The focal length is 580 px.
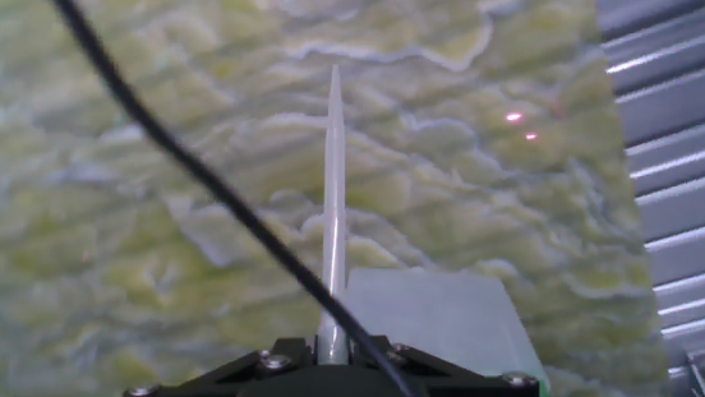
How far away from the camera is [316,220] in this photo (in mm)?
439

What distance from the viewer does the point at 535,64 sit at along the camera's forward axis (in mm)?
387

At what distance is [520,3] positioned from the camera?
0.372 metres

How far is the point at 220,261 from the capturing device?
458 millimetres

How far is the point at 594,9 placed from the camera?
1.221 feet

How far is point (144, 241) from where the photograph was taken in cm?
45.5

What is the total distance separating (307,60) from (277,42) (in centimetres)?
2.3

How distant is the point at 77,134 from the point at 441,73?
26.8cm

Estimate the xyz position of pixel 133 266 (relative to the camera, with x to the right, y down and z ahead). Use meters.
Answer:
(-0.176, 0.054, 0.464)

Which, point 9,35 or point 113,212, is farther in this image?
point 113,212

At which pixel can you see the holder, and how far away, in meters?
(442, 319), 0.388 meters

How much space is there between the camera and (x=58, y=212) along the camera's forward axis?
0.449 meters

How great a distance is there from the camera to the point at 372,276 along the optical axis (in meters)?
0.443

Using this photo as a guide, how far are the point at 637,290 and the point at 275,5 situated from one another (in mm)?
339

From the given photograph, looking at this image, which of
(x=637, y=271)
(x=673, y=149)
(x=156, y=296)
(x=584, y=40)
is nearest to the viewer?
(x=584, y=40)

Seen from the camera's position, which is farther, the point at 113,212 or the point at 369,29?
the point at 113,212

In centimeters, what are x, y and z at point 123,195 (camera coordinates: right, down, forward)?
(-17.6, -0.2, 44.0)
